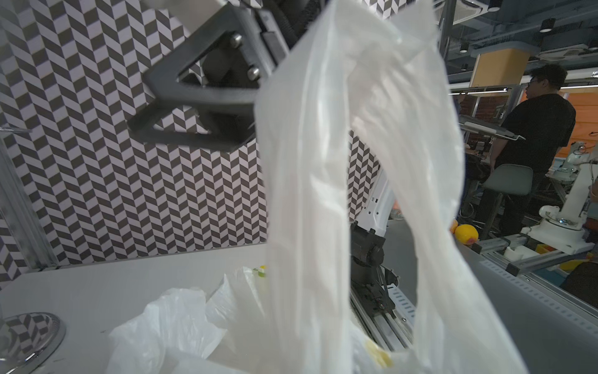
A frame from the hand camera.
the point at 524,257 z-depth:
61.0 cm.
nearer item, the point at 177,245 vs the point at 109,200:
The point at 109,200.
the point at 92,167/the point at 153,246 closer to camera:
The point at 92,167.
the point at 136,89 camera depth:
47.1 cm.
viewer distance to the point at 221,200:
62.7 cm.
